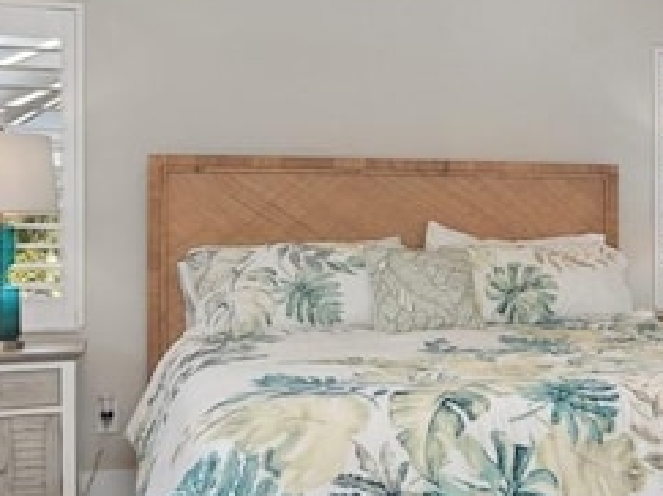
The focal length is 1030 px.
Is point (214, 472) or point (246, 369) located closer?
point (214, 472)

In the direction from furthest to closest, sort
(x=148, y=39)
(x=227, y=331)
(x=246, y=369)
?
(x=148, y=39), (x=227, y=331), (x=246, y=369)

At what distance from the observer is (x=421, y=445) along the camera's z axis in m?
2.24

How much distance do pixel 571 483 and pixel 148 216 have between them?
8.71 feet

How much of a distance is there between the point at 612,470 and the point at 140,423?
2011mm

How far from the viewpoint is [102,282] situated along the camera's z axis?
4.50m

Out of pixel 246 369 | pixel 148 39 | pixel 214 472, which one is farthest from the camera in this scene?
pixel 148 39

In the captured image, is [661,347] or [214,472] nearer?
[214,472]

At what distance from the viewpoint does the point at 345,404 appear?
7.50ft

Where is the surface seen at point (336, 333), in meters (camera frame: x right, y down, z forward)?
(0.03, 0.31, 3.74)

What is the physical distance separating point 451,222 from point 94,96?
5.24 ft

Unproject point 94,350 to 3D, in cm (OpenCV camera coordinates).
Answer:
(-94, 42, 449)

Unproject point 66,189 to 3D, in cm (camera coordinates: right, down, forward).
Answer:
(-104, -24, 445)

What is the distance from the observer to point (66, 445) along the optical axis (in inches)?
161

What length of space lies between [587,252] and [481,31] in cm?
125

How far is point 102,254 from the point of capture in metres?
4.51

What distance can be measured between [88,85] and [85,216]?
1.76 feet

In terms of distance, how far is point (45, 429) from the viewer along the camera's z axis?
4.06 meters

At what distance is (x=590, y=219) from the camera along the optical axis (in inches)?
193

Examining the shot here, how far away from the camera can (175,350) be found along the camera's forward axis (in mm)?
3864

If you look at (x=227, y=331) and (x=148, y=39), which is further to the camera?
(x=148, y=39)

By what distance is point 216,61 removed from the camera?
15.0 feet

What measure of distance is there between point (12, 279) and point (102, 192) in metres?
0.49
